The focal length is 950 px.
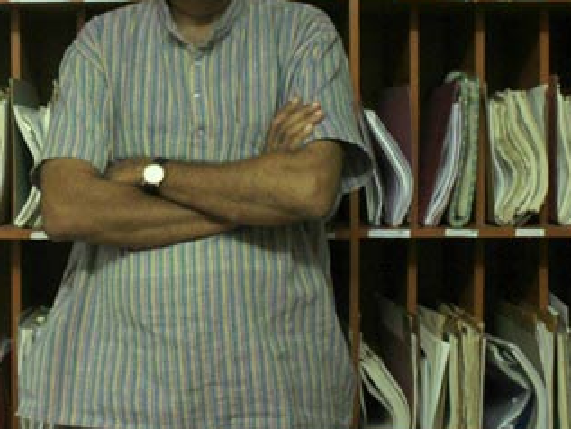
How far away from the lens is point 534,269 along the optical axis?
8.30 feet

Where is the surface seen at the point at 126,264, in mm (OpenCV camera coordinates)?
(-286, 90, 1704)

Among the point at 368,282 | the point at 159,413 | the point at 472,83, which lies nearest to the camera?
the point at 159,413

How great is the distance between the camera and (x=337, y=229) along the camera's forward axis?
7.23ft

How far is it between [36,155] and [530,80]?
4.07 ft

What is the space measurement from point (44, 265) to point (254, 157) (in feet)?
3.74

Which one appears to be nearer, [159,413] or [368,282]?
[159,413]

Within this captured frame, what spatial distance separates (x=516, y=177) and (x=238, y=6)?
81cm

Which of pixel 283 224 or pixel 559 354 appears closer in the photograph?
pixel 283 224

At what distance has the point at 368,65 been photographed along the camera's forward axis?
2.70 metres

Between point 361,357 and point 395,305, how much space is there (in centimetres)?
26

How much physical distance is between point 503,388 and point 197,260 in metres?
0.96

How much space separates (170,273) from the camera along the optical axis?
1.69 m

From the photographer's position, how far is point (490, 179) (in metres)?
2.27

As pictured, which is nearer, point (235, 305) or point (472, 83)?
point (235, 305)

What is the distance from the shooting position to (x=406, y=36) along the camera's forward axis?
245cm

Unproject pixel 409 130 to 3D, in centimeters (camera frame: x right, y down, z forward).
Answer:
(28, -19, 223)

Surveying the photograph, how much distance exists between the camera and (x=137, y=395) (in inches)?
66.3

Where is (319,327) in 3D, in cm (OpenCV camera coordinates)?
(6, 21, 179)

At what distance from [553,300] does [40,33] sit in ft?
4.94

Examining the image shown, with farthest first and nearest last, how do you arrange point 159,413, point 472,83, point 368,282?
1. point 368,282
2. point 472,83
3. point 159,413

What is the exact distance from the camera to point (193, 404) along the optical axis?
169cm

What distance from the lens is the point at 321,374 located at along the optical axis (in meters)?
1.78
